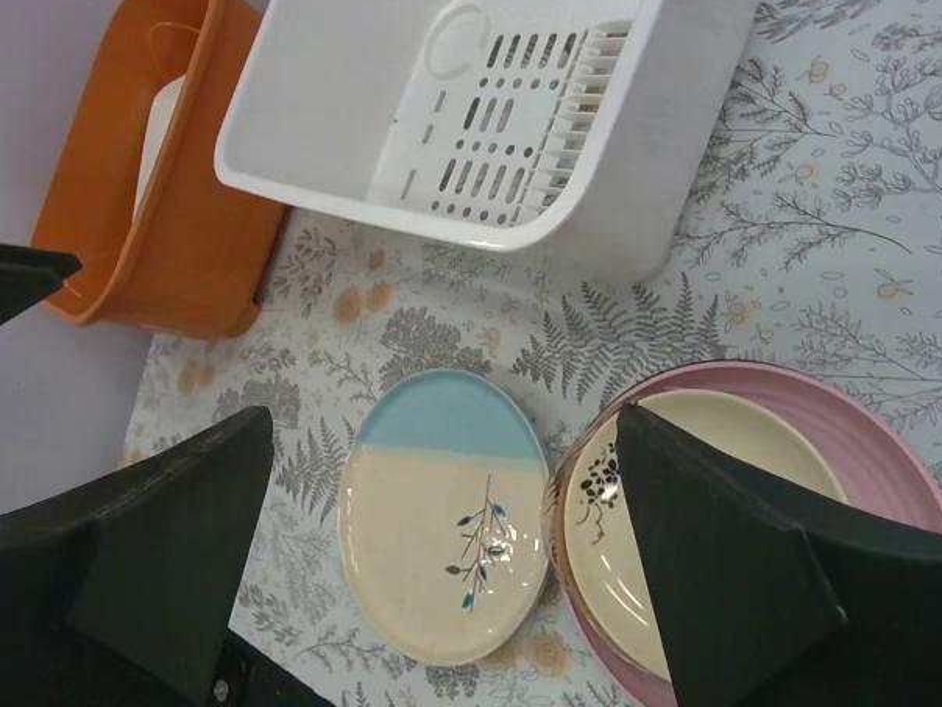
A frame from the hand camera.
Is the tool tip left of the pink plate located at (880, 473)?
yes
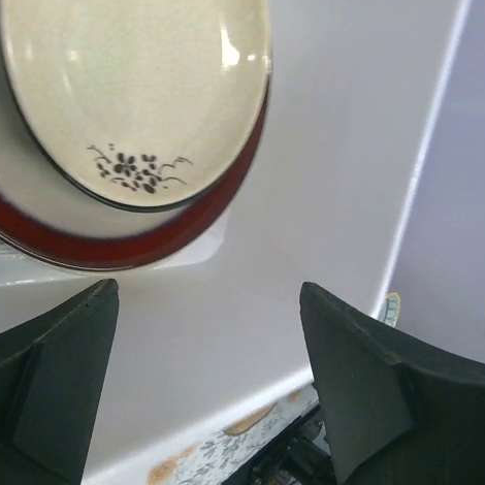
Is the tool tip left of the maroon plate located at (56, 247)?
no
